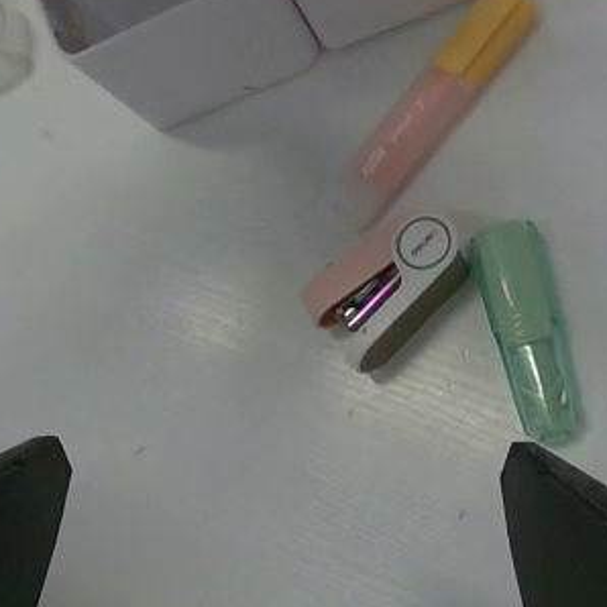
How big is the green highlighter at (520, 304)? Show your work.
Actual span ≈ 8.4 cm
Edges: (500, 225), (555, 442)
Apparent span = √((555 − 500)² + (442 − 225)²) = 224 px
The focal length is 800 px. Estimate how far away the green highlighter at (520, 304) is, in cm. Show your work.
Distance = focal length × actual span / apparent span = 800 × 8.4 / 224 = 30.0 cm
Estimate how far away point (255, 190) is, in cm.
36.2
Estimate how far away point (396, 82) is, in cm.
34.6
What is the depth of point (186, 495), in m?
0.344
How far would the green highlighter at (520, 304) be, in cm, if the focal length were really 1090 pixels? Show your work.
Distance = focal length × actual span / apparent span = 1090 × 8.4 / 224 = 40.9 cm
